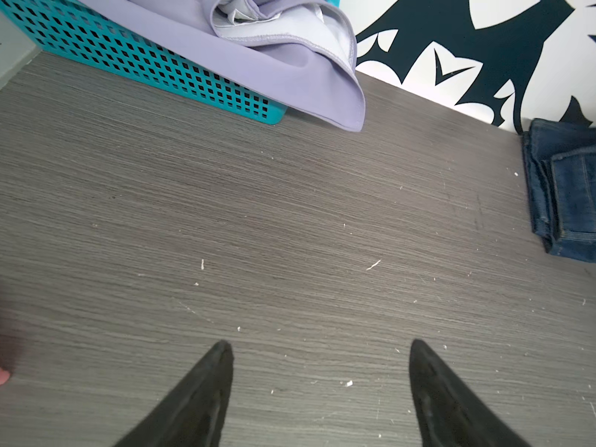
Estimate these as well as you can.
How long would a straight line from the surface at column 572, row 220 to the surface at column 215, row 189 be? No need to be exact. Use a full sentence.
The 3D distance between the surface at column 572, row 220 and the surface at column 215, row 189 comes to 523 mm.

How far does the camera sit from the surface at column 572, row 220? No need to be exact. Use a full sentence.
Looking through the camera, the surface at column 572, row 220 is about 357 mm away.

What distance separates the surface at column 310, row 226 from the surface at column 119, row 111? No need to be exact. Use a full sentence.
The distance from the surface at column 310, row 226 to the surface at column 119, row 111 is 253 mm.

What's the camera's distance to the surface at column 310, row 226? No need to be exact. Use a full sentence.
In camera coordinates, the surface at column 310, row 226 has a depth of 295 mm.

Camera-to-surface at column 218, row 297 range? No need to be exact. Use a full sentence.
The surface at column 218, row 297 is at a depth of 246 mm.

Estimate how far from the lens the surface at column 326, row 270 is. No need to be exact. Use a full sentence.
In camera coordinates, the surface at column 326, row 270 has a depth of 278 mm.

